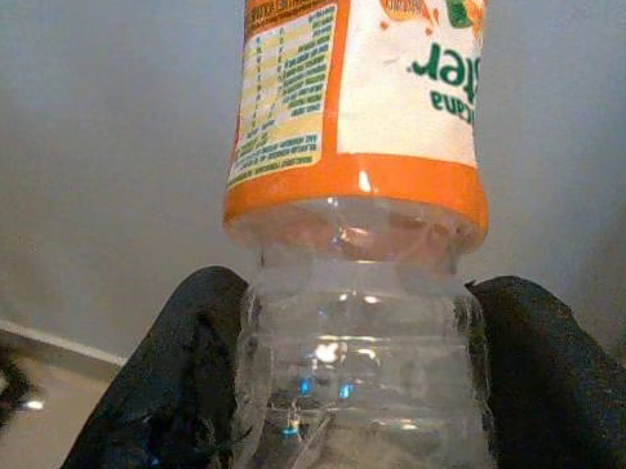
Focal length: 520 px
farther from camera (the spot at pixel x=385, y=213 vs the spot at pixel x=549, y=148): spot at pixel x=549, y=148
the spot at pixel x=478, y=343 distance from lens (millimeters): 82
camera-nearest of the spot at pixel x=556, y=152 and the spot at pixel x=434, y=353: spot at pixel x=434, y=353
sensor-to-spot at pixel x=353, y=190 distance (millimeters): 75
